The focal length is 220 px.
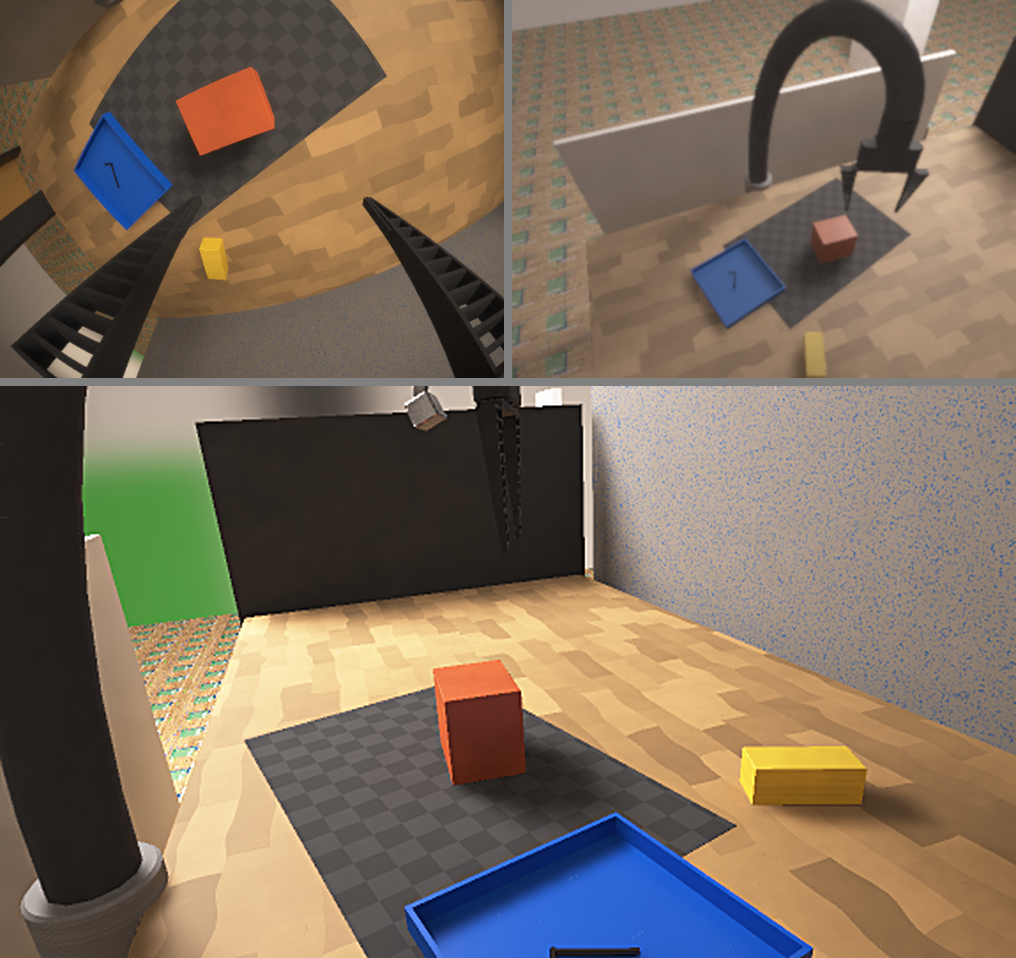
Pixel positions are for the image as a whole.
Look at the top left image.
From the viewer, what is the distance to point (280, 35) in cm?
25.0

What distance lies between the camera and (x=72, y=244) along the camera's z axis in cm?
182.7

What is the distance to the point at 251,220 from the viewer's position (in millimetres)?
396

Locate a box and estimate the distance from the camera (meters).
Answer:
(227,111), 0.225 meters

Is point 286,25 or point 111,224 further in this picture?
point 111,224

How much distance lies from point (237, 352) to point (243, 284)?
0.697 ft

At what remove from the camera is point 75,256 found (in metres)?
1.93

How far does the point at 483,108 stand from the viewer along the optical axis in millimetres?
235

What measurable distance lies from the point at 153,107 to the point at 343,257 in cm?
46.5

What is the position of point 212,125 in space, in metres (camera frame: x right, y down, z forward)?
(-0.045, -0.070, 0.234)

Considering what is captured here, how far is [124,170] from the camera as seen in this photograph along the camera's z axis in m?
0.37

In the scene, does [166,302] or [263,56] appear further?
[166,302]

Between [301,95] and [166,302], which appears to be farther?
[166,302]

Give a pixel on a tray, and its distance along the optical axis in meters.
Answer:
[125,170], 0.370 meters

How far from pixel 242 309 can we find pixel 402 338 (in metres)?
0.42

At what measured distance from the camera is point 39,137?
14.16 inches

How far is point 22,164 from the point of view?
142.9cm

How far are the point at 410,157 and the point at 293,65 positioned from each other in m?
0.25

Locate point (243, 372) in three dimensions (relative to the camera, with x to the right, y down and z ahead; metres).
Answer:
(-0.027, 0.457, 0.410)
